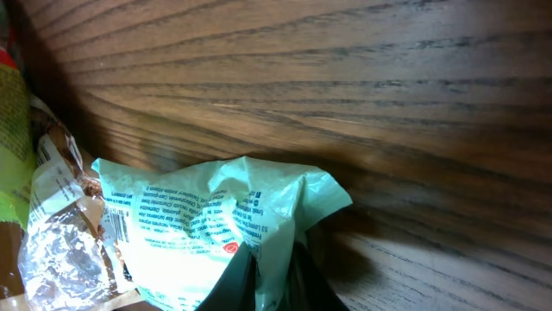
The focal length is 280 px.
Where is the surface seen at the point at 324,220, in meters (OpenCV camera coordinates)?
(0.018, 0.023, 0.098)

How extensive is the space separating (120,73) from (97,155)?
3.46 inches

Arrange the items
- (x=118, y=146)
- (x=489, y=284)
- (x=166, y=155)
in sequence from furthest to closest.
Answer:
(x=118, y=146)
(x=166, y=155)
(x=489, y=284)

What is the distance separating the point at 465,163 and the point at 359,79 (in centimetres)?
3.2

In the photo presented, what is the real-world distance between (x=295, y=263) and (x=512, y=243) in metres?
0.053

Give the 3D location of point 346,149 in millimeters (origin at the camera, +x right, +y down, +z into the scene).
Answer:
(21, -2, 81)

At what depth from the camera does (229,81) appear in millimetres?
95

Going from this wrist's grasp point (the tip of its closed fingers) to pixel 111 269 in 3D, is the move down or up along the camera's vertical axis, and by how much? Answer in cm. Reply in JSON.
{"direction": "down", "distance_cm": 3.6}

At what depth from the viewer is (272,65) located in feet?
0.273

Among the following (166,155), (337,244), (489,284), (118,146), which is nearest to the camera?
(489,284)

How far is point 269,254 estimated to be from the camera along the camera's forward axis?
81mm

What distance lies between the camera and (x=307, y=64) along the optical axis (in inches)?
3.03

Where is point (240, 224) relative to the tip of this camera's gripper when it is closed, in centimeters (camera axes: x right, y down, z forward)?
(-1.0, -1.3, -0.7)

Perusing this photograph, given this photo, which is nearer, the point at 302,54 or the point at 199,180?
the point at 302,54

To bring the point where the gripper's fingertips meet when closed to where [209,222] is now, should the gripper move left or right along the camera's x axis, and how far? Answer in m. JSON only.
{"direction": "left", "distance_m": 0.022}

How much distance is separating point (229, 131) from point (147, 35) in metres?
0.051

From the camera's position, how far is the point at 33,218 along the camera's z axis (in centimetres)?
17.1

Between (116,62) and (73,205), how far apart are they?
0.099m

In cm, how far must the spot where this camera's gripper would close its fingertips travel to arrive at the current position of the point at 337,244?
2.4

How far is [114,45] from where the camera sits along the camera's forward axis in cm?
12.5

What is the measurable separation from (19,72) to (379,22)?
188 mm

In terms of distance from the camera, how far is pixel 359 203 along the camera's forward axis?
8.7cm

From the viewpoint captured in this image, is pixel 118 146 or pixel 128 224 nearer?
pixel 128 224

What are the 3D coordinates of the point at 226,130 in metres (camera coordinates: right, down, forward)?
(-0.018, -0.009, 0.107)

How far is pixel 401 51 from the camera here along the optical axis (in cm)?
6.3

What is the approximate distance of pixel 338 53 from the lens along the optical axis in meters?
0.071
